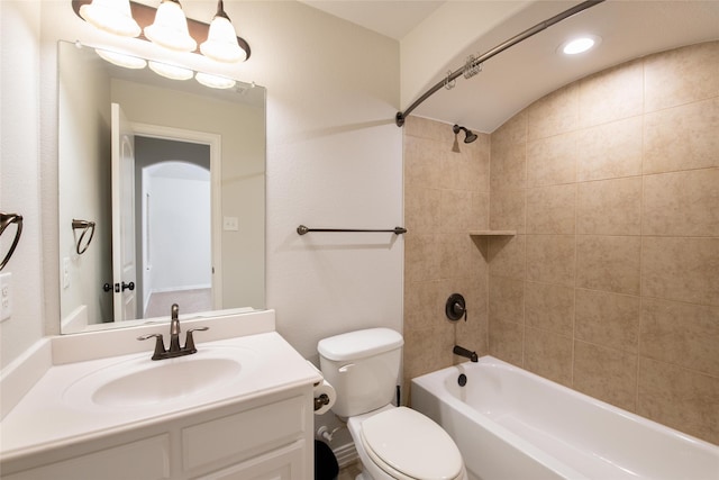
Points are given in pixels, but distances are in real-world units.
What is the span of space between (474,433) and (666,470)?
0.88 metres

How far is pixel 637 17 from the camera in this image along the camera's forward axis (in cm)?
122

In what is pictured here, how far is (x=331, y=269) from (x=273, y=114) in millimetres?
839

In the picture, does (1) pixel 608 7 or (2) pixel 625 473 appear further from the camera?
(2) pixel 625 473

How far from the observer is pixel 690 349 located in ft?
4.42

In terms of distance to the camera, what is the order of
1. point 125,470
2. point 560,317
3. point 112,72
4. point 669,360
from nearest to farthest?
point 125,470
point 112,72
point 669,360
point 560,317

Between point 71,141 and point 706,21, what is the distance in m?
2.52

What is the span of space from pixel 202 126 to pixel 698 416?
8.46 ft

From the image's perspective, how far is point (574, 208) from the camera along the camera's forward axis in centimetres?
174

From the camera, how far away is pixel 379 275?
1.78 metres

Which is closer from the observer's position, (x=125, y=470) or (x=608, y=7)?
(x=125, y=470)

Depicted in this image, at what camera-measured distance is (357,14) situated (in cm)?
160

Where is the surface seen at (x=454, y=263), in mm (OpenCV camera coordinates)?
(657, 163, 2055)

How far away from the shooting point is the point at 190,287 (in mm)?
1318

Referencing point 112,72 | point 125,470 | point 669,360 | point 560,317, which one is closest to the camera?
point 125,470

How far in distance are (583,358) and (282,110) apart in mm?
2144

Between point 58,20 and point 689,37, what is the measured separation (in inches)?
99.3

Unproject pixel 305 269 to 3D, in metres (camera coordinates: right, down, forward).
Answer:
(-0.28, 0.15, 1.55)

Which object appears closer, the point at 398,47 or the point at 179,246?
the point at 179,246

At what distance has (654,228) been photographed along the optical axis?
145 cm

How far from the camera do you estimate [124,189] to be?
124cm

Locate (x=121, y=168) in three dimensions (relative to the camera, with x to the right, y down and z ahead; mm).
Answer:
(-970, -294, 1213)

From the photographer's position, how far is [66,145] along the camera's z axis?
3.58ft
